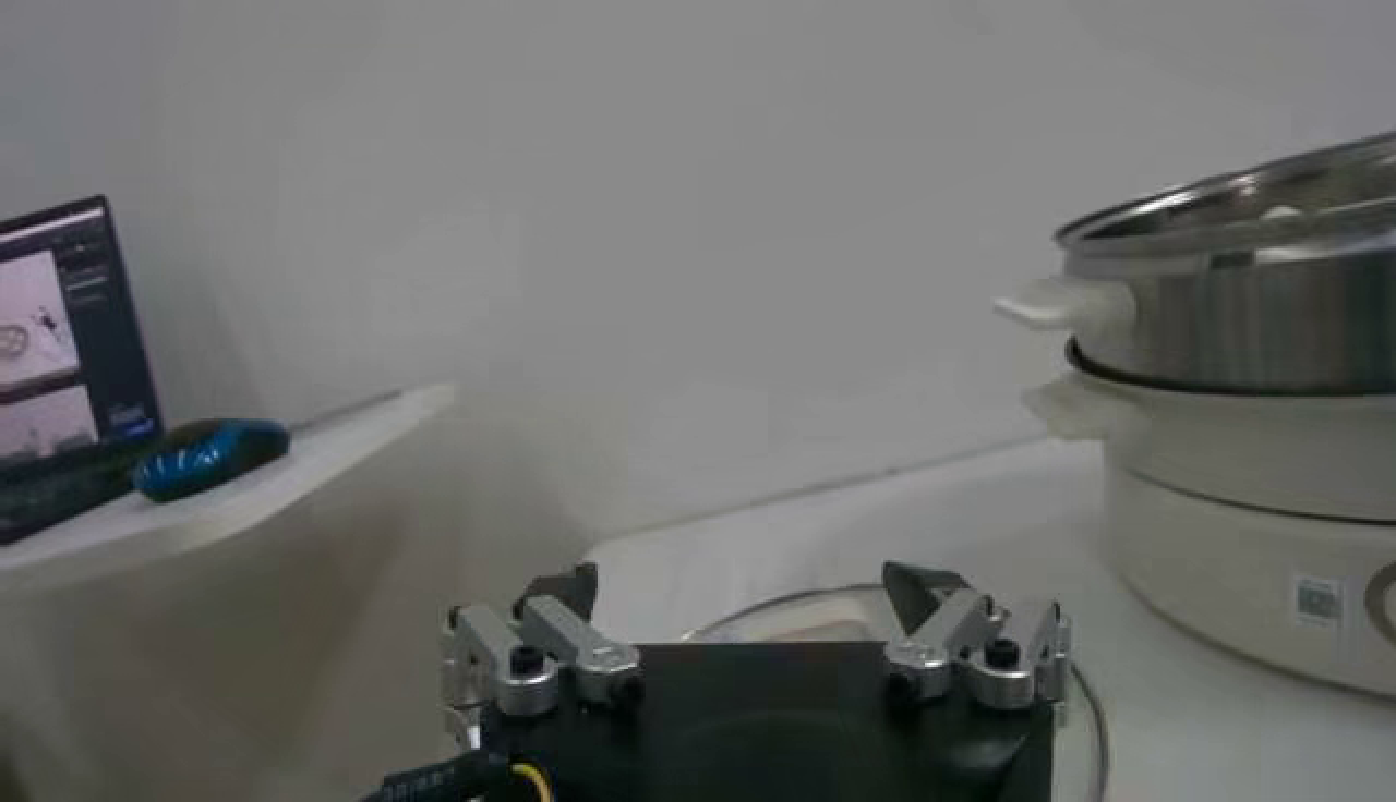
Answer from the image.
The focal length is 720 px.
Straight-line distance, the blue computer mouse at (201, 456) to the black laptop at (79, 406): 37.7 cm.
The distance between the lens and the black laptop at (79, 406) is 65.5 cm.
